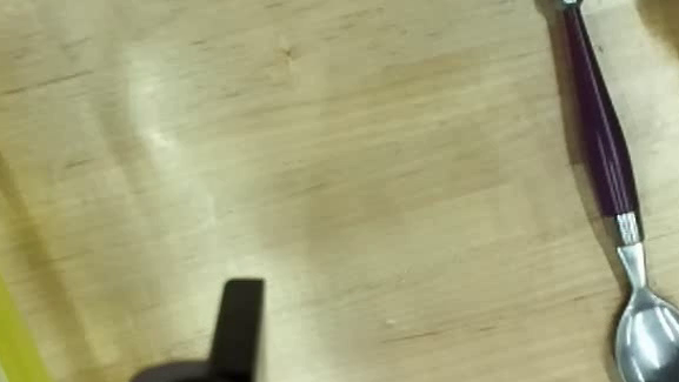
So how far away from us is the spoon at pixel (601, 132) in this picture?
Options: 79 centimeters | 31 centimeters | 126 centimeters | 49 centimeters
Answer:
31 centimeters
Judging from the image, how far is the surface at (194, 203) from the spoon at pixel (601, 132)?
Options: 3 centimeters | 5 centimeters | 15 centimeters | 8 centimeters
Answer:
15 centimeters
how about the surface at (658, 64), is it farther than 17 centimeters from the camera
Options: No | Yes
Answer:
Yes
I want to know how far the surface at (425, 228) is from the camera.
Options: 18 centimeters | 10 centimeters | 32 centimeters
Answer:
32 centimeters
How far from the camera would you say the surface at (516, 239) is?
Options: 32 centimeters | 58 centimeters | 18 centimeters
Answer:
32 centimeters
